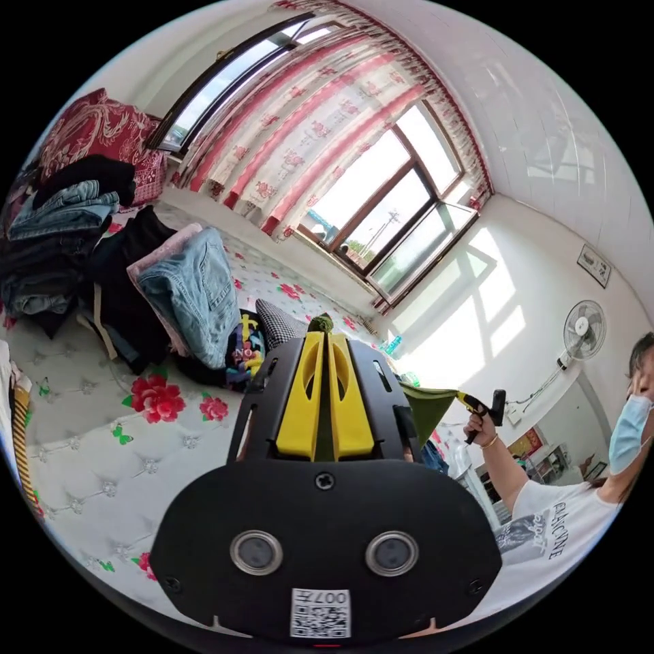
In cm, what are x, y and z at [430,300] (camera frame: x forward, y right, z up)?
(254.5, 146.3, 44.9)

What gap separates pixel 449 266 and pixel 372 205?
1430 millimetres

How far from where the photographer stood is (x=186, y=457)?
40.9 centimetres

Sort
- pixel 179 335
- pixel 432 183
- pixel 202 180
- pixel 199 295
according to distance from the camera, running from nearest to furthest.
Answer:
pixel 179 335 → pixel 199 295 → pixel 202 180 → pixel 432 183

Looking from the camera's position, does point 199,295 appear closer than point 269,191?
Yes

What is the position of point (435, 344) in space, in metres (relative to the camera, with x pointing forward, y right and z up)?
(2.332, 1.419, -0.182)

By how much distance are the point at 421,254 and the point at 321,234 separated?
166.1 cm

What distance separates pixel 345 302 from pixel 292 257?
3.509 feet

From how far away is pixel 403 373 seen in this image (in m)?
2.353

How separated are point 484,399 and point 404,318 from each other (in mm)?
1619

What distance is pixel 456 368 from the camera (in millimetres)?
2032

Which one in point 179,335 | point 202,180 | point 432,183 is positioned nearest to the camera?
point 179,335

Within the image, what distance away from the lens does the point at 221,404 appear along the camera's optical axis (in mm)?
629

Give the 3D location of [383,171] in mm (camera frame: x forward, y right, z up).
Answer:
(2037, 738, 2212)

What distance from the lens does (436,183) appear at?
2.291 m

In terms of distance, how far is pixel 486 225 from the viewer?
204.6 centimetres

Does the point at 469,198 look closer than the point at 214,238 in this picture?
No

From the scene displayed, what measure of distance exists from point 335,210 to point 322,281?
39.23 inches

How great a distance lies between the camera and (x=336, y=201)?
7.182 feet

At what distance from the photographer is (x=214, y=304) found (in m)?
0.665

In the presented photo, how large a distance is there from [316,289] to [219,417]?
2.128m

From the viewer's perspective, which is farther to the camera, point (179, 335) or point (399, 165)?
point (399, 165)

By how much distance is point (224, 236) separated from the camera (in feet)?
5.460
